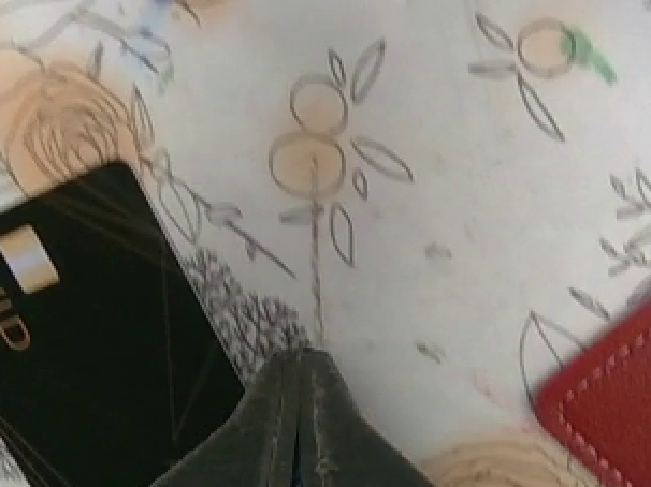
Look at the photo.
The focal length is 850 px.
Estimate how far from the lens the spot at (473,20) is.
130 mm
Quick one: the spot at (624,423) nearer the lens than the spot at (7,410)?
yes
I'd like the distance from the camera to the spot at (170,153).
145 mm
